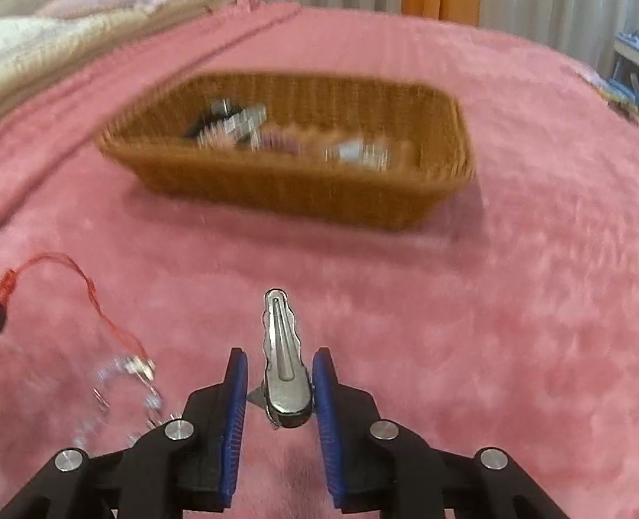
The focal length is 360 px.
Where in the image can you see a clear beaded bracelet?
(123,386)

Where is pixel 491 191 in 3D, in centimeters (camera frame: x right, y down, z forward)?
(15.3, -6.0, 29.3)

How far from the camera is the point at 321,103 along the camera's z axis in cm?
34.7

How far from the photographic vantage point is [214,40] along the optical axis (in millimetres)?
693

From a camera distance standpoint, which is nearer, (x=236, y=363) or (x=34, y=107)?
(x=236, y=363)

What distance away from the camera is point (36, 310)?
19.8 centimetres

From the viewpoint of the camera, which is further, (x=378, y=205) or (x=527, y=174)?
(x=527, y=174)

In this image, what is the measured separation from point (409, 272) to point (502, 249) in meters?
0.080

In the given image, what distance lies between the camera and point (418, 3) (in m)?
1.517

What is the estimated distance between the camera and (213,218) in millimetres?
264

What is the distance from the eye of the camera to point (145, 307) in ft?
0.673

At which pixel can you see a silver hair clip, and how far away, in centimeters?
[281,356], 12.0 centimeters

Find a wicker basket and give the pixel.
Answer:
[294, 185]

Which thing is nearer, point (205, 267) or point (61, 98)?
point (205, 267)

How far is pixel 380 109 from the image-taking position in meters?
0.336

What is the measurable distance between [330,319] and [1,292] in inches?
7.22

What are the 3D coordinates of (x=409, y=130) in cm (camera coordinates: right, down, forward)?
(9.0, -12.6, 33.6)

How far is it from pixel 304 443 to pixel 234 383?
7.6 centimetres

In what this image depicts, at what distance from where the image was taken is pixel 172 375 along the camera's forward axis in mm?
174

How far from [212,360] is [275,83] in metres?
0.291
